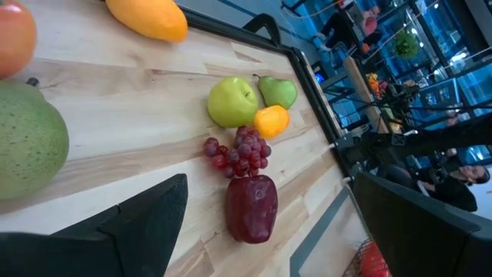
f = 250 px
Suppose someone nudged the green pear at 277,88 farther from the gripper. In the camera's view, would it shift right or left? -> Right.
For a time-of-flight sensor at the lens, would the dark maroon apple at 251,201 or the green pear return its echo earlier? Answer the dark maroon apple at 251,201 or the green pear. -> The dark maroon apple.
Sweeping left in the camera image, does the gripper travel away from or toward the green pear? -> Away from.
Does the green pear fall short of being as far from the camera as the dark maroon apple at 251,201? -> No.
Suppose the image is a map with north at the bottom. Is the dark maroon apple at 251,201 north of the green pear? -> Yes.
